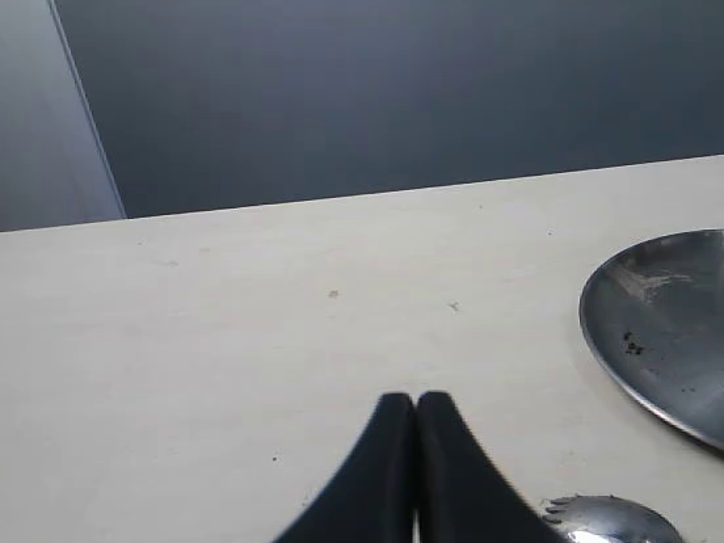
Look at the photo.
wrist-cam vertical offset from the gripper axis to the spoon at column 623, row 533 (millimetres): 148 down
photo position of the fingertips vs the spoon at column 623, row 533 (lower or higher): higher
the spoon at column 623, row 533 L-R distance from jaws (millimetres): 99 to the right
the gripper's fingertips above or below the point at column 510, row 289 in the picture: below
